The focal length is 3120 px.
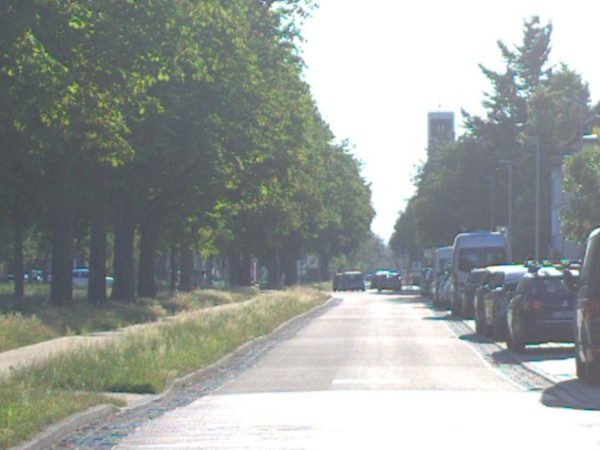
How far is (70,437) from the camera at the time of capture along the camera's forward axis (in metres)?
24.6

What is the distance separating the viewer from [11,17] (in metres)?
41.7

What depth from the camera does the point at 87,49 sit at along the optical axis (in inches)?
1956

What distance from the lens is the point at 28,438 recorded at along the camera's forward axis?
76.4 feet

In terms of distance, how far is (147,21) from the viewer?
2033 inches
